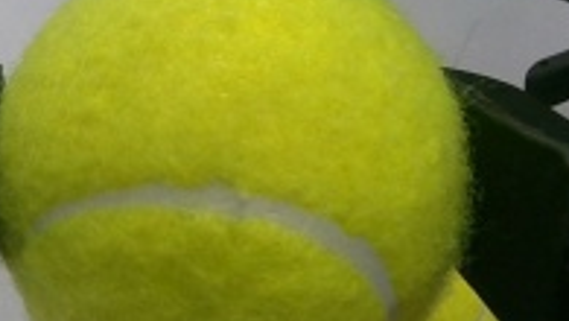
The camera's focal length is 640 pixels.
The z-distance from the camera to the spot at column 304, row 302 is 0.076 meters.
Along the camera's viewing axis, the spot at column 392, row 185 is 0.080 meters out.
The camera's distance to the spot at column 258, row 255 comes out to 0.073 meters.
